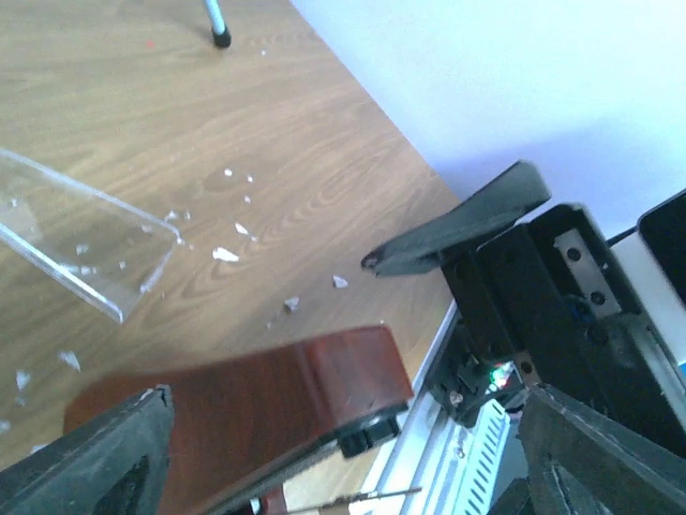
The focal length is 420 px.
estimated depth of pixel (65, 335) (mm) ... 252
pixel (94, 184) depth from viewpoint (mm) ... 308
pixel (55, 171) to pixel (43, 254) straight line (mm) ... 68
